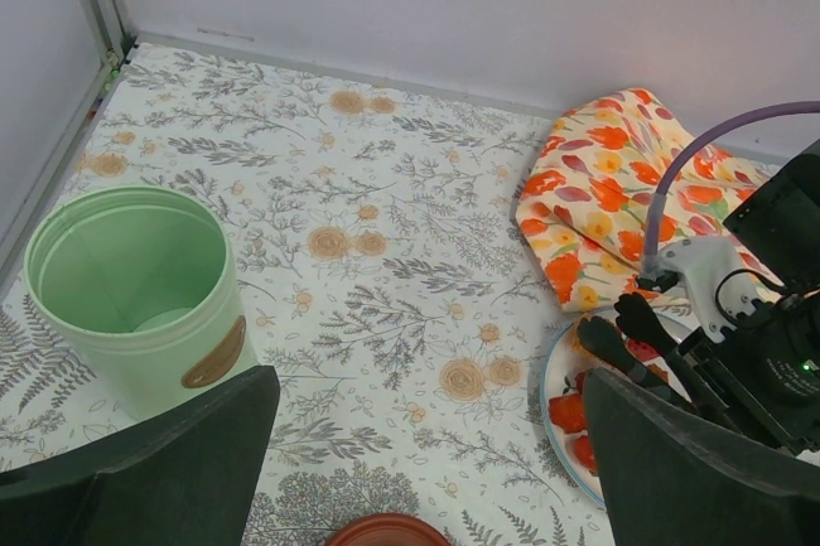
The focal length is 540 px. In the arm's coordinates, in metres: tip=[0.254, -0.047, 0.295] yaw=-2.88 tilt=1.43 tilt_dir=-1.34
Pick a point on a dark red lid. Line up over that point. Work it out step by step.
Dark red lid: pixel (394, 541)
Spot straight below the gripper: (365, 537)
Offset right in the picture ~ 0.020 m
Offset up in the picture ~ -0.001 m
Picture right, in the arm's axes = (cos(yaw), sin(yaw)) = (cos(-2.88), sin(-2.88)) = (-0.966, -0.259)
Picture up, in the arm's axes = (-sin(yaw), cos(yaw)) = (0.259, -0.966)
Move = offset right * picture right + offset up * picture up = 0.020 * (-0.966, -0.259) + (-0.001) * (0.259, -0.966) = (-0.020, -0.004) m
Goal = tip + move = (0.254, -0.047) + (-0.020, -0.004) = (0.234, -0.051) m
Length of the move = sqrt((-0.020)**2 + (-0.004)**2) = 0.02040 m
Lined up before the move (within 0.02 m)? 0.02040 >= 0.02, so no
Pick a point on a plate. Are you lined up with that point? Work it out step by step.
Plate: pixel (568, 362)
Spot straight below the gripper: (365, 537)
Offset right in the picture ~ 0.169 m
Offset up in the picture ~ 0.153 m
Picture right, in the arm's axes = (cos(yaw), sin(yaw)) = (cos(-2.88), sin(-2.88)) = (-0.966, -0.259)
Picture up, in the arm's axes = (-sin(yaw), cos(yaw)) = (0.259, -0.966)
Move = offset right * picture right + offset up * picture up = 0.169 * (-0.966, -0.259) + 0.153 * (0.259, -0.966) = (-0.124, -0.192) m
Goal = tip + move = (0.254, -0.047) + (-0.124, -0.192) = (0.130, -0.239) m
Length of the move = sqrt((-0.124)**2 + (-0.192)**2) = 0.229 m
Lined up (within 0.02 m)? 0.229 >= 0.02, so no
